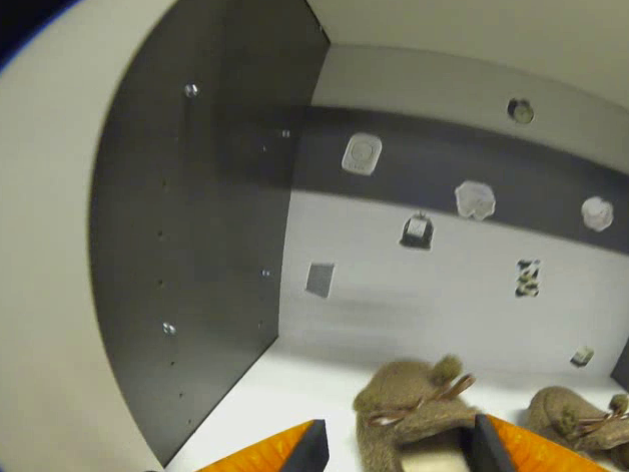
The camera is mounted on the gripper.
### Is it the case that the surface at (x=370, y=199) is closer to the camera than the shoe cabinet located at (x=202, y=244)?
No.

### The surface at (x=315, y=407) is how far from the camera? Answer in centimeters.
26.4 centimeters.

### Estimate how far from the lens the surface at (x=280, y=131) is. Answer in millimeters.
306 millimeters.

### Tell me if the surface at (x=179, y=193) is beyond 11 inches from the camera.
No.

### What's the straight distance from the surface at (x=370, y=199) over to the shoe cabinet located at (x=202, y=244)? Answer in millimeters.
192 millimeters.

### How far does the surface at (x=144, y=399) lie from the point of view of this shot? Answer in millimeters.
161 millimeters.

